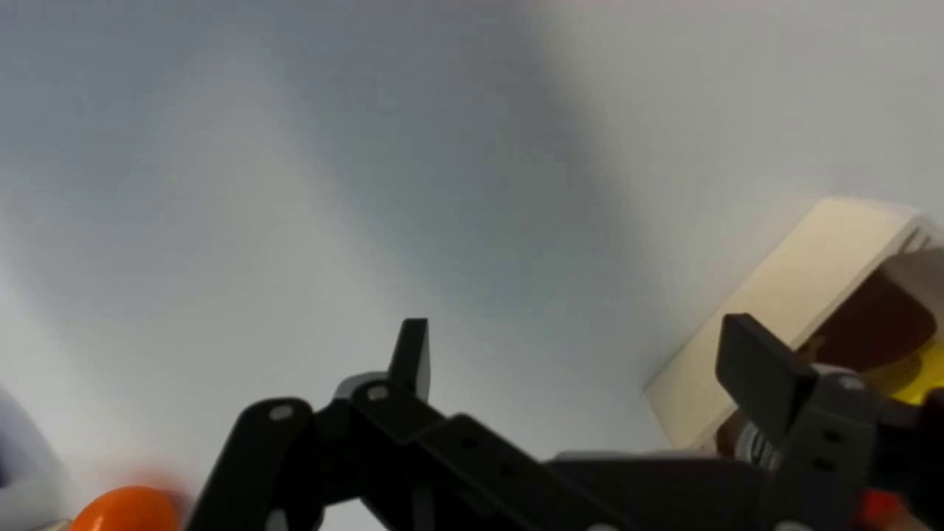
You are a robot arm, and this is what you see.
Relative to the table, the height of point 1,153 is 0.0 inches.
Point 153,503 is 0.9 inches above the table.
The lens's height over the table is 10.6 inches.
